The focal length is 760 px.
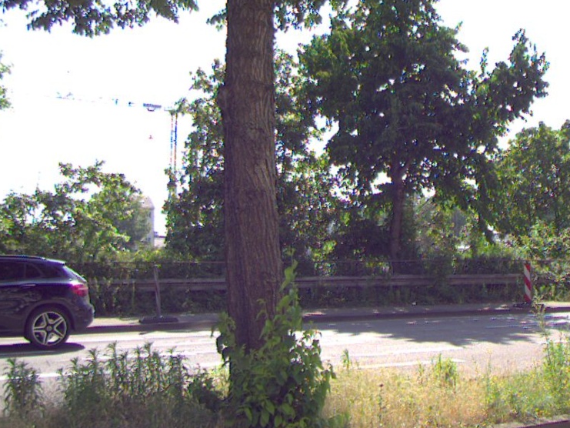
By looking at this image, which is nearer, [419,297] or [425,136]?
[419,297]

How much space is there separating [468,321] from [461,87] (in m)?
8.76

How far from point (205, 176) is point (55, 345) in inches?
464

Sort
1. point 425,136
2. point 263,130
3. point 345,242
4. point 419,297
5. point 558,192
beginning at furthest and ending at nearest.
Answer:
1. point 558,192
2. point 345,242
3. point 425,136
4. point 419,297
5. point 263,130

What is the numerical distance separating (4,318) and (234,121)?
7870 mm

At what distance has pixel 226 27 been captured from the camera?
20.0ft

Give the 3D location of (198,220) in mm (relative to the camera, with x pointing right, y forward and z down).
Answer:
(-2568, 22865, 199)

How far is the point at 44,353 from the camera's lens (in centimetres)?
1015

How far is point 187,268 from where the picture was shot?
1952cm

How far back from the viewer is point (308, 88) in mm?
23195

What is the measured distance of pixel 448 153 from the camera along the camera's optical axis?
2573 cm

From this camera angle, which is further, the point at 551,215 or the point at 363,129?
the point at 551,215

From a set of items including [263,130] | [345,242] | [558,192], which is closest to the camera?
[263,130]

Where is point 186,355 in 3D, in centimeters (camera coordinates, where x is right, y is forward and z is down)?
(-129, 1003, 179)

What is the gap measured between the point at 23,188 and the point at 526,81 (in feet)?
47.0

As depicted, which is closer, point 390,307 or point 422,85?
point 390,307

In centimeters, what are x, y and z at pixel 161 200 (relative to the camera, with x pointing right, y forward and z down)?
(-415, 2570, -43)

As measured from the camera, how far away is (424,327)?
1332cm

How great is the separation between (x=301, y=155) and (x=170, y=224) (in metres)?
5.79

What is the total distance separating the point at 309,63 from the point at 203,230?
272 inches

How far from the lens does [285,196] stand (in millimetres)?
26353

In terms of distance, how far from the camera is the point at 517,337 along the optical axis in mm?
11856

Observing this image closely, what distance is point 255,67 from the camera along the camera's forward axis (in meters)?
5.93
